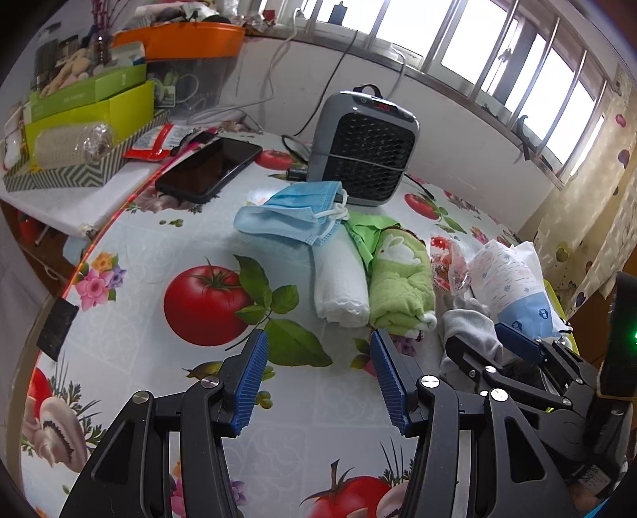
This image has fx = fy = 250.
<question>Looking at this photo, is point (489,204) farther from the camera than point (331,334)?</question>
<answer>yes</answer>
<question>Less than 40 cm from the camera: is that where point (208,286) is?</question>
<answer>yes</answer>
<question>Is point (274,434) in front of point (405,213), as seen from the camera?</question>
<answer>yes</answer>
